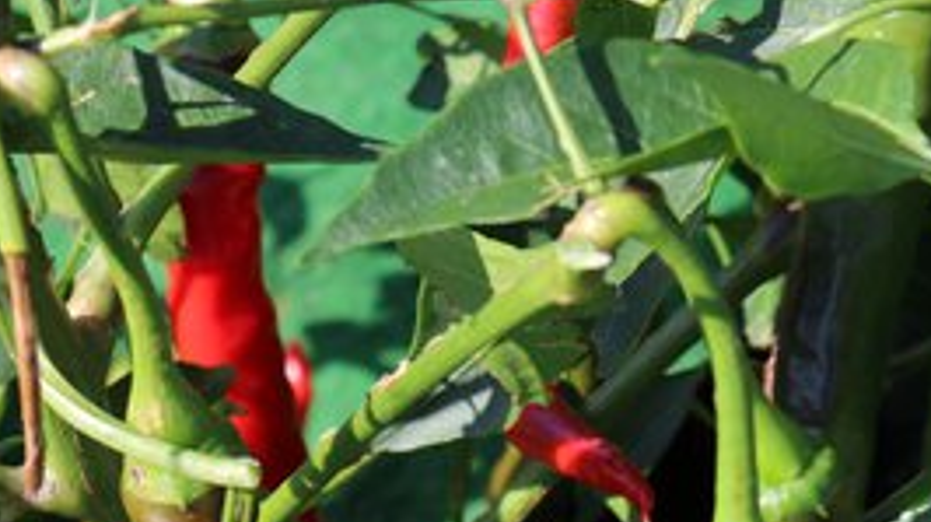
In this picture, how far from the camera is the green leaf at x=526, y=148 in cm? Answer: ~61.0 cm
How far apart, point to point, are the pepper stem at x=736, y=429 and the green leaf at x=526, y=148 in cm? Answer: ~5.4 cm
